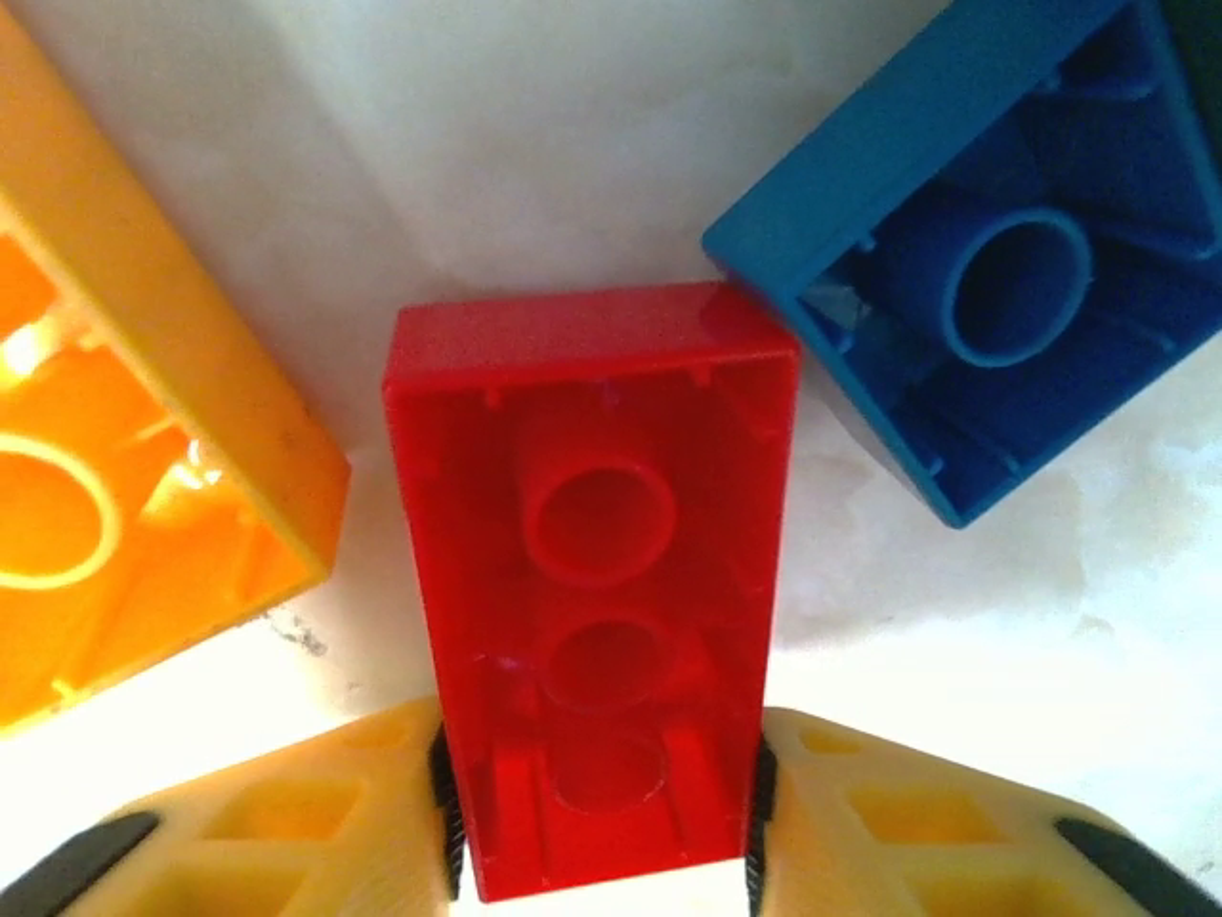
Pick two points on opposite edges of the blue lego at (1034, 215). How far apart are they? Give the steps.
True size ~ 3.6 cm
Endpoints: (901, 51), (1162, 371)
Size in the image = sqrt((1162 - 901)**2 + (371 - 51)**2) = 413 px
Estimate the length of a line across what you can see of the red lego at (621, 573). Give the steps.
True size ~ 3.0 cm
Endpoints: (426, 609), (777, 545)
Size in the image = sqrt((777 - 426)**2 + (609 - 545)**2) = 357 px
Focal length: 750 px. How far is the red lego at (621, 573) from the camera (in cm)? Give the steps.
Distance = focal length * true size / size in the image = 750 * 3.0 / 357 = 6.3 cm
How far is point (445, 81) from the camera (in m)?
0.065
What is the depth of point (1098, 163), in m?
0.063
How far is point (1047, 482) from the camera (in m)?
0.101
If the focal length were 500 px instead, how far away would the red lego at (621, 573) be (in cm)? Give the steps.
Distance = focal length * true size / size in the image = 500 * 3.0 / 357 = 4.2 cm
